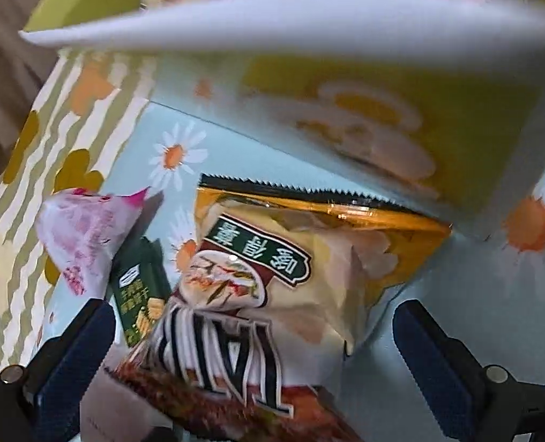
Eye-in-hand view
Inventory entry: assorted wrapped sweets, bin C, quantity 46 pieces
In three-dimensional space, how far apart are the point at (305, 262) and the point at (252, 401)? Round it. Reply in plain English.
About 5 cm apart.

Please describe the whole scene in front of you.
Your two dark gripper fingers reach in from the lower corners, on either side of a crumpled wrapper in gold, brown, white and red. A pink and white wrapper and a dark green one lie to its left, on a light blue surface with daisies and a striped border. A blurry pale and yellow object with a printed pattern crosses the top of the view.

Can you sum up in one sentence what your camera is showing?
A crumpled, shiny snack-style wrapper lies between two dark gripper fingers, with smaller wrapped items beside it on a light blue surface printed with daisies.

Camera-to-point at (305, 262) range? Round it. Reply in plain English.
10 cm.

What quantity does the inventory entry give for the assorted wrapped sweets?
The entry lists 46 pieces.

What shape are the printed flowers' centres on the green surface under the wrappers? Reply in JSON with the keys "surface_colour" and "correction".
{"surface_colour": "light blue", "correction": "The surface under the wrappers is light blue, not green; the printed daisies on it have roundish orange centres."}

